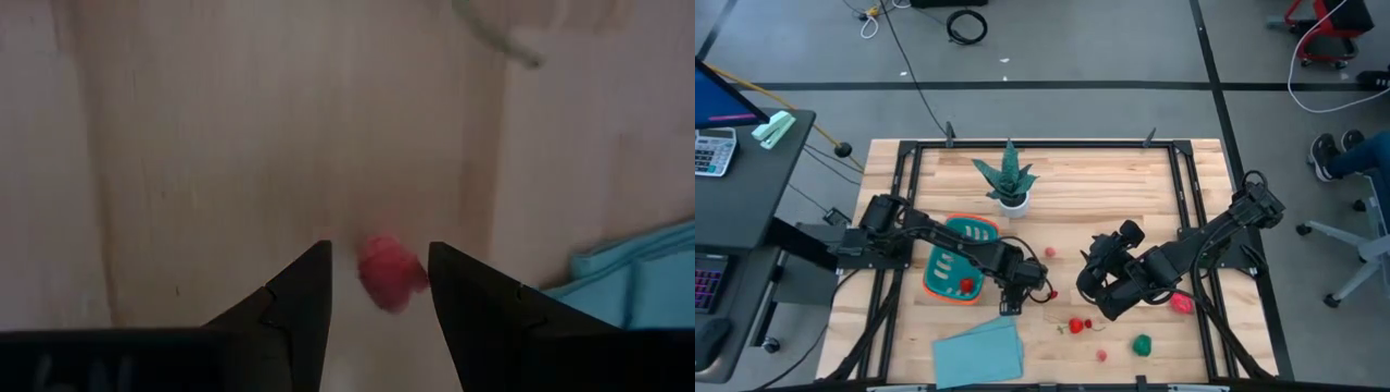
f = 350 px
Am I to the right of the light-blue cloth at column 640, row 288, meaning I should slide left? no
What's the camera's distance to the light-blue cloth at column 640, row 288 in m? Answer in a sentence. Relative to the camera, the light-blue cloth at column 640, row 288 sits at a depth of 0.13 m.
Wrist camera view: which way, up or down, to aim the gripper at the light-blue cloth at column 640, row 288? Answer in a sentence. To point right at the light-blue cloth at column 640, row 288, the image-frame shift for the gripper is down.
